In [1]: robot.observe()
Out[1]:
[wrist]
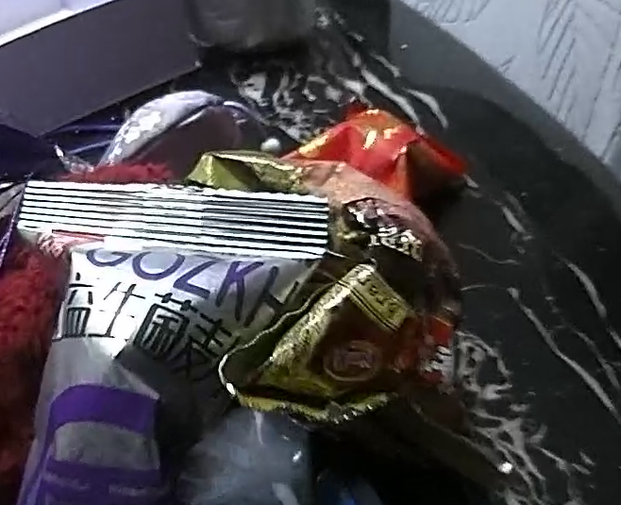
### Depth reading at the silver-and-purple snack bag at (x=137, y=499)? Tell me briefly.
Maybe 0.085 m.

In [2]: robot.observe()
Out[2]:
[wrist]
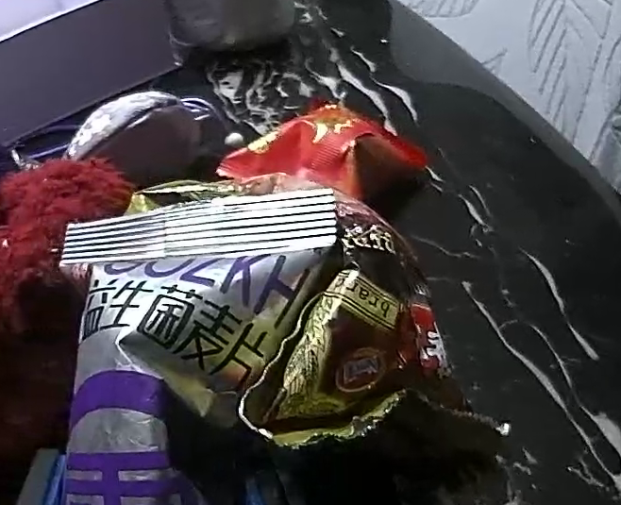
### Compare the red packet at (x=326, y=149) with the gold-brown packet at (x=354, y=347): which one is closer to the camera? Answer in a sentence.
It's the gold-brown packet.

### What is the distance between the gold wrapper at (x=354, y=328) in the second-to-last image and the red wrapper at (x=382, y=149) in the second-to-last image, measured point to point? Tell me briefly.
Roughly 0.106 m in a straight line.

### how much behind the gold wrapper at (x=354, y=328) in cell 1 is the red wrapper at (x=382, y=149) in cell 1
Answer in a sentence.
It's 0.093 m deeper.

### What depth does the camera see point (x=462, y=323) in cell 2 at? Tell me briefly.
About 0.178 m from the camera.

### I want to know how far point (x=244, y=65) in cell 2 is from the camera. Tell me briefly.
About 0.326 m.

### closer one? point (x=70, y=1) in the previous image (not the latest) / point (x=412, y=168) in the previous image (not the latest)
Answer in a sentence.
Point (x=412, y=168) in the previous image (not the latest) is in front.

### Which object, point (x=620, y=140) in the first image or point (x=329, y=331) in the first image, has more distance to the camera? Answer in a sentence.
That would be point (x=620, y=140) in the first image.

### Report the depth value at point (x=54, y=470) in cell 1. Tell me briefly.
Approximately 0.086 m.

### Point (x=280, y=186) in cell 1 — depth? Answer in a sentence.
It's roughly 0.137 m from the lens.

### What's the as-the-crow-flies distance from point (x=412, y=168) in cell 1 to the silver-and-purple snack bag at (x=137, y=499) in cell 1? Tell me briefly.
approx 0.151 m

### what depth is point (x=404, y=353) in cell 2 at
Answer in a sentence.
I'd estimate 0.106 m.

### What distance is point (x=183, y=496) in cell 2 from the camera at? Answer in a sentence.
It's about 0.085 m away.

